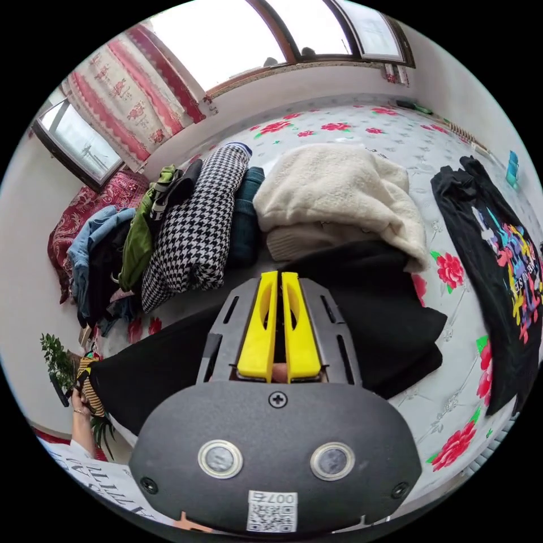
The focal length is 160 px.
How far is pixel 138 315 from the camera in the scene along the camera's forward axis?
502mm

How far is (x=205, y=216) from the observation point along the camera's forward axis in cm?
22.9

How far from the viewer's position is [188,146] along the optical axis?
99.2 centimetres

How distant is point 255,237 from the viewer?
0.320m

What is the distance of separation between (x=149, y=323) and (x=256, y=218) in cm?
52.9

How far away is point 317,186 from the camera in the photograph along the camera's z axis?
24.5 cm

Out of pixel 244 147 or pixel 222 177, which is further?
pixel 244 147

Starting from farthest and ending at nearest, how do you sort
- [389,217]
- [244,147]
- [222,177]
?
[244,147]
[222,177]
[389,217]

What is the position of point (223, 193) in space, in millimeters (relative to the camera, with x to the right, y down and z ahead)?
(-92, -153, 258)

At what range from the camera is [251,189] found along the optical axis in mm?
318

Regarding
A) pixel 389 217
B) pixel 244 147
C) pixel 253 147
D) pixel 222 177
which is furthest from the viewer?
pixel 253 147

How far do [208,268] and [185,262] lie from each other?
0.035 m

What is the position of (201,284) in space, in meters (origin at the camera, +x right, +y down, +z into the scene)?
(-0.124, 0.012, 0.253)

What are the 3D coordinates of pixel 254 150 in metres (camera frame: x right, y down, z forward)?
(-0.101, -0.641, 0.656)

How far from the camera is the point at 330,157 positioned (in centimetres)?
26.8

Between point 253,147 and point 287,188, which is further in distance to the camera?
point 253,147

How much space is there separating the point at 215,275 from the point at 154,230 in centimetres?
12.7

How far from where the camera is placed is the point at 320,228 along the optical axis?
0.279 metres

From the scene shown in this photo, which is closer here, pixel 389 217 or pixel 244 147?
pixel 389 217

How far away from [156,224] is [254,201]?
190 mm

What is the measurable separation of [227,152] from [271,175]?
130mm

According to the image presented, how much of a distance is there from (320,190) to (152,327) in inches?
24.92

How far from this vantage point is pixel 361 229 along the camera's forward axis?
25.2cm
